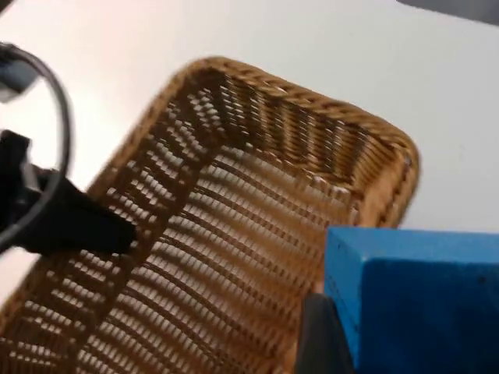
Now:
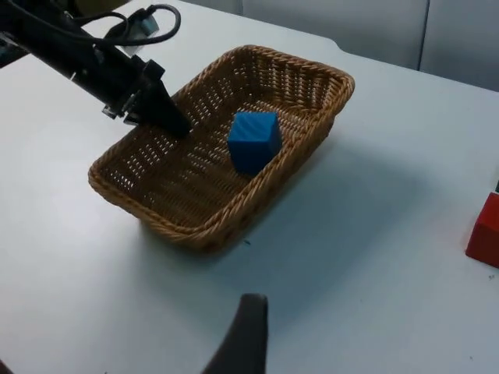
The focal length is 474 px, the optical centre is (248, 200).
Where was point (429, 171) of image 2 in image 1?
out of view
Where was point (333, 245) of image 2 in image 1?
out of view
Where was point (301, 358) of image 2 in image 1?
out of view
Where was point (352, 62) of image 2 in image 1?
[417, 16]
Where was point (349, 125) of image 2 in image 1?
[439, 141]
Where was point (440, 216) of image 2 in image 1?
out of view
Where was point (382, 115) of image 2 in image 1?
[486, 118]
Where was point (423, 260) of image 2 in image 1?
out of view
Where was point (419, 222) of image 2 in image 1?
out of view
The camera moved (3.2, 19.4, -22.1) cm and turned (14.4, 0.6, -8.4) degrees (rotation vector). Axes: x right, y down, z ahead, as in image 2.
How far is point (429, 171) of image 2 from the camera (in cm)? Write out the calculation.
In image 1: out of view, so can't triangulate
Depth: about 59.4 cm
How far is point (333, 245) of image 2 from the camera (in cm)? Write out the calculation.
In image 1: out of view, so can't triangulate
Depth: about 52.1 cm
